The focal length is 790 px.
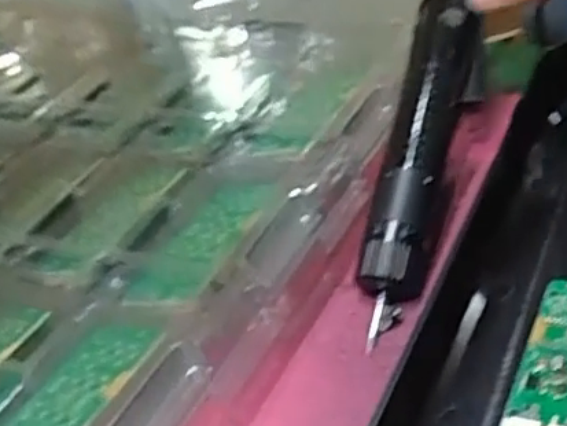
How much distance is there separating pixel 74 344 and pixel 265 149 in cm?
15.8

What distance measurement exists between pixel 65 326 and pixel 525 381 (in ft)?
0.72

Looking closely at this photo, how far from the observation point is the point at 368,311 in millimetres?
393

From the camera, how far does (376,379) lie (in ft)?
1.19

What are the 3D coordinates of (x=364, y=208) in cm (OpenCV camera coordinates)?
(4.5, -0.2, 43.6)

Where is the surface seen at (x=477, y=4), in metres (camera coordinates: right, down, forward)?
(0.104, -0.111, 0.419)

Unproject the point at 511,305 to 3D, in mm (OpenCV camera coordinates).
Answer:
(110, 45, 368)

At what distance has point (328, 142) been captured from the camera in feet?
1.47

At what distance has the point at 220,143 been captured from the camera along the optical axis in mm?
491

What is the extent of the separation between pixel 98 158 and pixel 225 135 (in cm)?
8.5

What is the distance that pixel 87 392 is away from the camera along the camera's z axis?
361mm

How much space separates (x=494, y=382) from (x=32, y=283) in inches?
9.80

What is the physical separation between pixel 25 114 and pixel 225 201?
0.21 meters

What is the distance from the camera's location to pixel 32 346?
15.81 inches

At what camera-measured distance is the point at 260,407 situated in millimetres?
373

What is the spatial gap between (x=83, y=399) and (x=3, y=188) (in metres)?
0.21

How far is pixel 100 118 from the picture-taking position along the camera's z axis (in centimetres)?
54.9

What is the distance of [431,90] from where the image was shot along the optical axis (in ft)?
1.39
